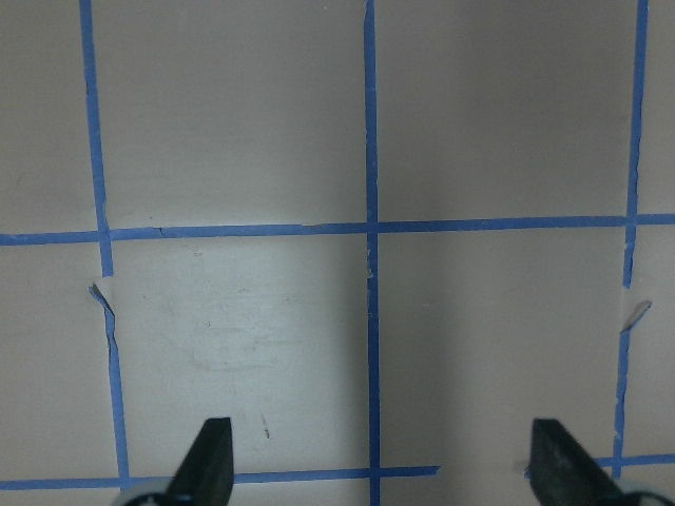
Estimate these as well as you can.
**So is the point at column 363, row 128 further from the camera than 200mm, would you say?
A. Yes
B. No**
A.

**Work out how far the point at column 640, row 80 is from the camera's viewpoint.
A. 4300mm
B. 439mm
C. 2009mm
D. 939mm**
B.

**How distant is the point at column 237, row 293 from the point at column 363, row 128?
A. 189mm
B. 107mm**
A.

